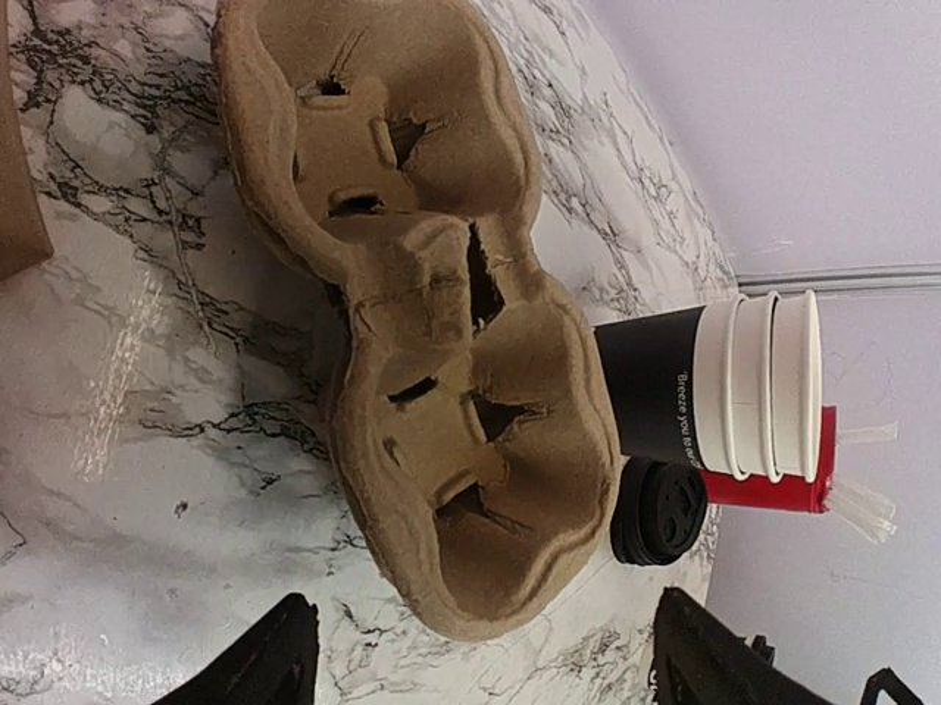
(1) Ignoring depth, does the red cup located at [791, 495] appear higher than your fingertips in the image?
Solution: Yes.
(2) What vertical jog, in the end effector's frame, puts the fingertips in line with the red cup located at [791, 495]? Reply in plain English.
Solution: The TCP, moving up or down in the gripper's own frame to center on the red cup located at [791, 495], needs to go 0.190 metres down.
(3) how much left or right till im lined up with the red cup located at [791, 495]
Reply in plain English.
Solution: The left/right gap between the gripper fingers and the red cup located at [791, 495] measures 0.291 metres to the right.
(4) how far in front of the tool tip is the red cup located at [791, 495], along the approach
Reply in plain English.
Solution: The forward distance from the fingertips along the gripper's pointing direction to the red cup located at [791, 495] is 0.243 metres.
